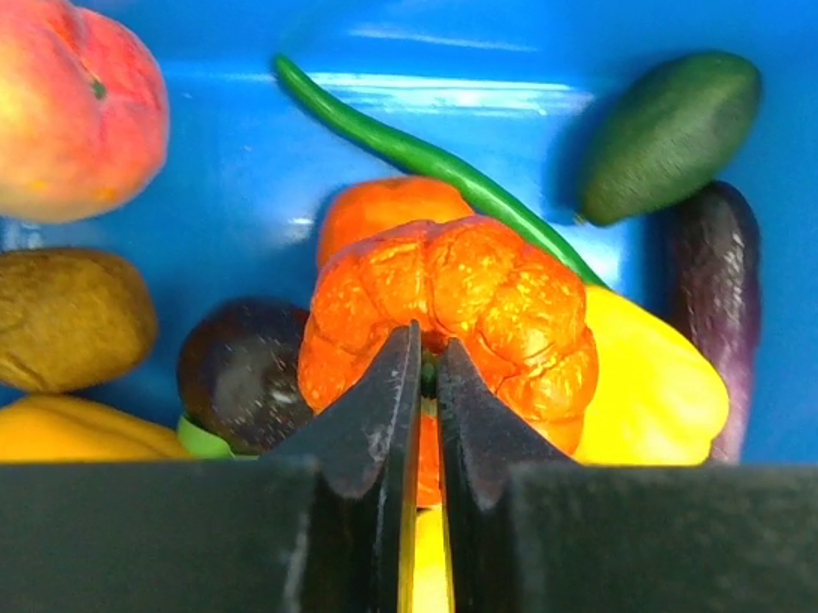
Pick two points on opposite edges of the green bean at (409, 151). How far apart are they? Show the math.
Real size ~ 15.7 cm
Opposite edges: (274, 69), (579, 254)
Size in the image = sqrt((579 - 274)**2 + (254 - 69)**2) = 357 px
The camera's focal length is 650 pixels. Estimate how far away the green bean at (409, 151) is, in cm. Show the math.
Distance = focal length * real size / size in the image = 650 * 15.7 / 357 = 28.6 cm
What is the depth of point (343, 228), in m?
0.241
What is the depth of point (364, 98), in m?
0.286
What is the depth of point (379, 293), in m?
0.154
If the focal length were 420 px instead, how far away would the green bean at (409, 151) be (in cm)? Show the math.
Distance = focal length * real size / size in the image = 420 * 15.7 / 357 = 18.5 cm
